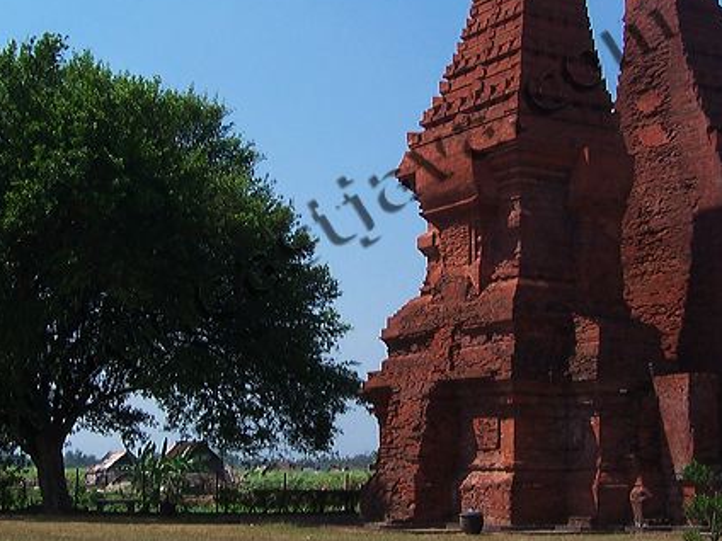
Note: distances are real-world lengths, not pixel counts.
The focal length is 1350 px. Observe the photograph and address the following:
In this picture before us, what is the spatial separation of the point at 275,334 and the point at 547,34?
37.1 feet

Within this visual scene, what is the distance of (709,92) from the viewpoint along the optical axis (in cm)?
2638

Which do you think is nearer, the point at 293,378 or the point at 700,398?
the point at 700,398

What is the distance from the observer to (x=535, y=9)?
79.0 ft

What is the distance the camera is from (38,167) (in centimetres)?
2656

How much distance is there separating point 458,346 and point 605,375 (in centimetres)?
268

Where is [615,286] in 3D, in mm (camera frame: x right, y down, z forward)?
(4540, 288, 24180)

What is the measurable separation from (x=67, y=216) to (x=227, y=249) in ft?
13.8

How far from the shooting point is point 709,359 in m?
25.8

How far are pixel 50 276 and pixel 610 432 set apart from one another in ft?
41.9

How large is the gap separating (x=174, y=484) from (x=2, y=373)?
10184 mm

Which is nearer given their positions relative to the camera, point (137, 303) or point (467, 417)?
point (467, 417)

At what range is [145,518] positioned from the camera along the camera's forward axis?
28.5 meters

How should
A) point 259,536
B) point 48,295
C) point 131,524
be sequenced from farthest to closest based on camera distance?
point 48,295 > point 131,524 > point 259,536

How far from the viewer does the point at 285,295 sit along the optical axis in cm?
3271

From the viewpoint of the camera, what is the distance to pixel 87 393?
32.6 metres

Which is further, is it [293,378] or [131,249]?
[293,378]

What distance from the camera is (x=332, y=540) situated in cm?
1922

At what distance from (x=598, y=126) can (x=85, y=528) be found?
11217 mm

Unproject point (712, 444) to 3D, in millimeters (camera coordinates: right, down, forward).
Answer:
(5537, 2750, 21410)

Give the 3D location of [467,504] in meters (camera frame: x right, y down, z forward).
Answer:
(1.74, 3.83, 22.07)

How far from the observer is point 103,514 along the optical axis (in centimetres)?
2898

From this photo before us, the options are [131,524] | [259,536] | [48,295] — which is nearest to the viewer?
[259,536]
